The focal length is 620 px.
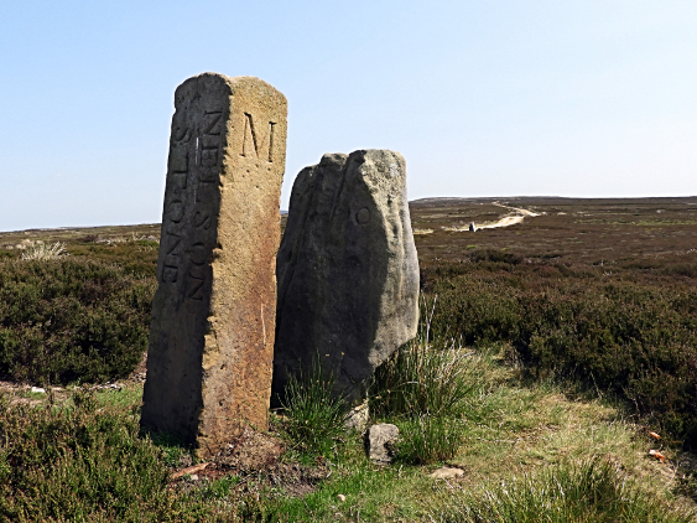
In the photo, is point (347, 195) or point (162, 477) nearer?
point (162, 477)

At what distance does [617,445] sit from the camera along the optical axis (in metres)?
5.51

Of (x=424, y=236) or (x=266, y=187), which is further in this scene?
(x=424, y=236)

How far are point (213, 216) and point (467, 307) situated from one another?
6.22 m

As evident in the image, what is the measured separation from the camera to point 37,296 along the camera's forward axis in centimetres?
841

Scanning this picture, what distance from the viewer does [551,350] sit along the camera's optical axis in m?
8.01

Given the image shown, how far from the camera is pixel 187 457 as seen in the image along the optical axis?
4521 mm

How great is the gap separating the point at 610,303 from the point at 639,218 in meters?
51.7

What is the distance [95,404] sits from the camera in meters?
4.44

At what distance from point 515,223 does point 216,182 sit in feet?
168

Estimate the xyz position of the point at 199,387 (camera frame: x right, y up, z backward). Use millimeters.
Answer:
(-1089, -922, -4570)

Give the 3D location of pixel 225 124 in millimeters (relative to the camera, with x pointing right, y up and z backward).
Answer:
(-883, 987, -4488)

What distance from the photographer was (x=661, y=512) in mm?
3588

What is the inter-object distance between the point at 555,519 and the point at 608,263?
18.6 meters

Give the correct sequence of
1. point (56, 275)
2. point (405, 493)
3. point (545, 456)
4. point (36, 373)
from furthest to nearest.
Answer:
point (56, 275), point (36, 373), point (545, 456), point (405, 493)

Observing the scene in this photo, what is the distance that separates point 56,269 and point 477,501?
327 inches

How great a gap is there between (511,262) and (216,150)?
51.1 feet

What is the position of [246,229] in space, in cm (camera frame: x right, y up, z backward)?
(-76, 24, -469)

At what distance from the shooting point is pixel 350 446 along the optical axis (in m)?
5.09

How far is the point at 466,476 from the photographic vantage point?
4.79m

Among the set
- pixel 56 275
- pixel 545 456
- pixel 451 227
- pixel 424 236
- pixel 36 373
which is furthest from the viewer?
pixel 451 227

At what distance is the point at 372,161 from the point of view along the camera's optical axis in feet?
18.0

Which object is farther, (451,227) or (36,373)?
(451,227)
